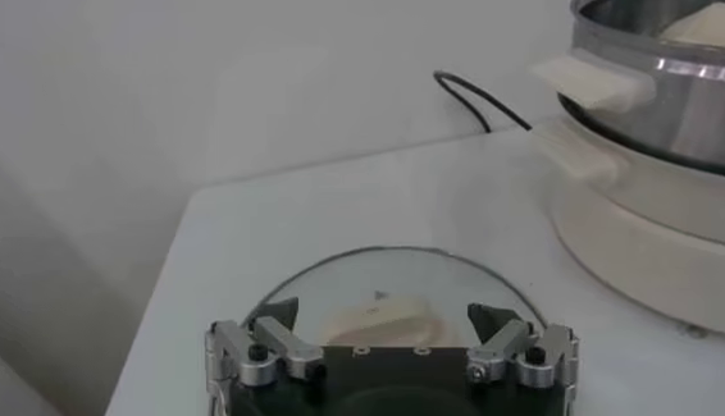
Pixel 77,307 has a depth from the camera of 71.6 cm.
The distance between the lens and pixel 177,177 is 60.6 cm.
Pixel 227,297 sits 43.5 cm from the camera.
